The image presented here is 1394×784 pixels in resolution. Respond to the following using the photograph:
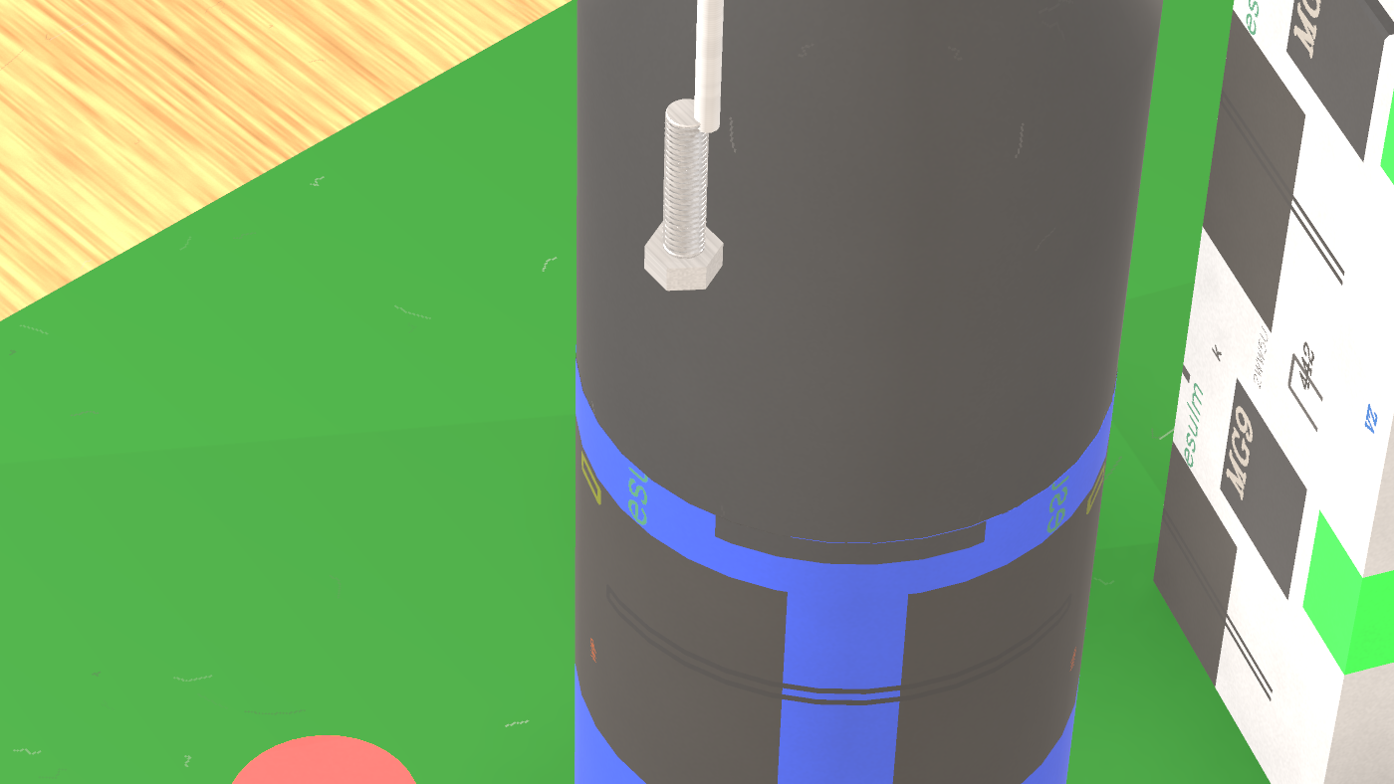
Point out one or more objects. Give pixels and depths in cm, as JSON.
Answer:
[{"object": "bolt", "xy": [683, 226], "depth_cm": 39.0}]

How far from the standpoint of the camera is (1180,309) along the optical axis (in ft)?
3.073

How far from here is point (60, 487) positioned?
891mm

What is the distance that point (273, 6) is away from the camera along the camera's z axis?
238.2cm

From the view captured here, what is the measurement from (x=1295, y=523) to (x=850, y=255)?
19.7cm

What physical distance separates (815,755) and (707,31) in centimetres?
34.4

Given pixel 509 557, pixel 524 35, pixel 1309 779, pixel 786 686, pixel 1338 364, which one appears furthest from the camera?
pixel 524 35

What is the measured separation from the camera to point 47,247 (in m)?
2.238

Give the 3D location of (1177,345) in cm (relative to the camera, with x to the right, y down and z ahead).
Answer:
(10.3, -1.0, 92.8)

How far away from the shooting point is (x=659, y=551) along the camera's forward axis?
68.8 cm

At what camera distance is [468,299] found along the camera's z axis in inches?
36.77

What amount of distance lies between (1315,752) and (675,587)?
0.175 m

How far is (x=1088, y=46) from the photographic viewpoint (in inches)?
24.57

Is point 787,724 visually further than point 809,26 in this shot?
Yes

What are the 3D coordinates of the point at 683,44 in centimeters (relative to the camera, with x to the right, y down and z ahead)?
(-0.2, -5.0, 62.1)

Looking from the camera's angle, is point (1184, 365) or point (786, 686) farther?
point (1184, 365)

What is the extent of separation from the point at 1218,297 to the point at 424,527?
0.177m

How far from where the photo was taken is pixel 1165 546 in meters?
0.866
